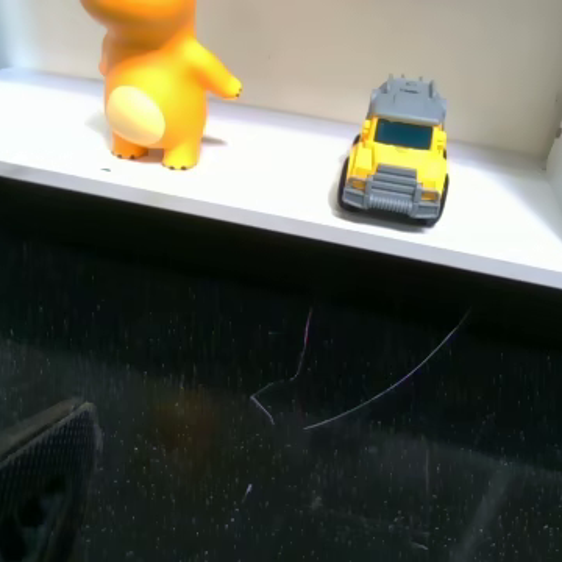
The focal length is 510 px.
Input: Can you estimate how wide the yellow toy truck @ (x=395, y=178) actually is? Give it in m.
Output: 0.052 metres
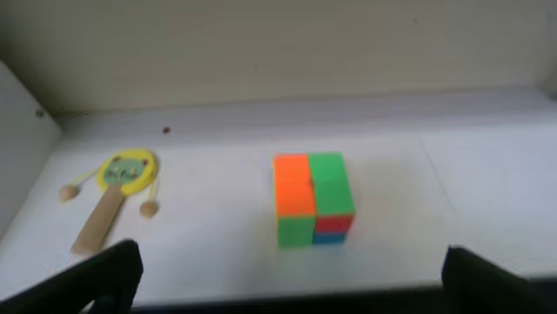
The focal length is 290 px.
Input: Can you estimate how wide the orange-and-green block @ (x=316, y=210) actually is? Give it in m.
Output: 0.051 metres
